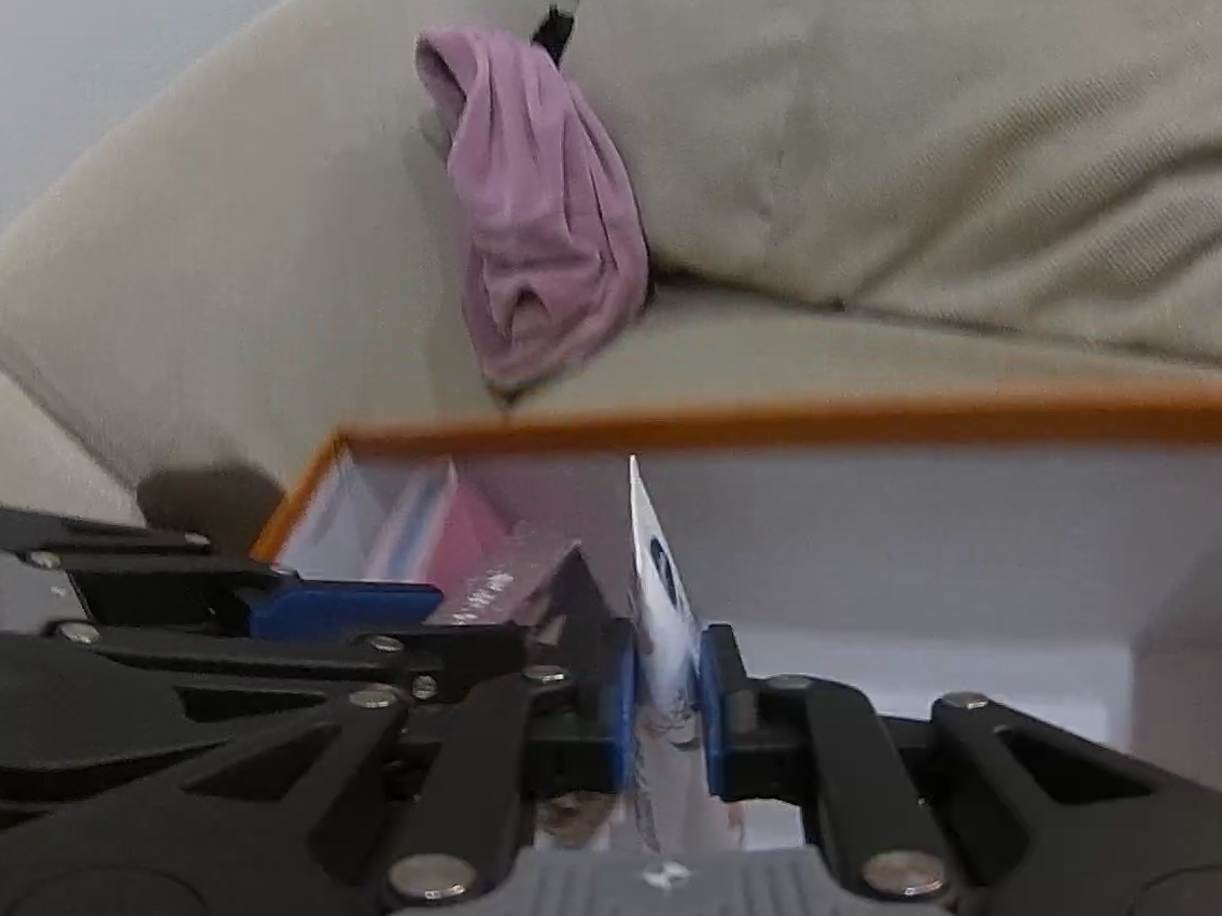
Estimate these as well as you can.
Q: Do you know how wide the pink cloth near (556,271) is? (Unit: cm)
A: 8.9 centimeters
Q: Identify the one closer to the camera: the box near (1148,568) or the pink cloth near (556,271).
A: the box
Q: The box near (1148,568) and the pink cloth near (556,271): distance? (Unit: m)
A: 0.325 meters
